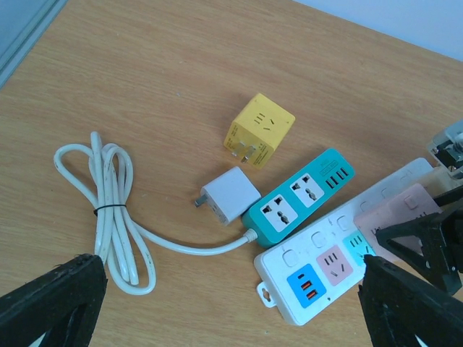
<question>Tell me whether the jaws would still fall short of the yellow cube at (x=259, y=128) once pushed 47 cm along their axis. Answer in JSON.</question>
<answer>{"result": false}</answer>
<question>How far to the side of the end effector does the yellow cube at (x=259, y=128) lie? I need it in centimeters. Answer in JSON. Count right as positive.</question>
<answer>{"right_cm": 3.0}</answer>
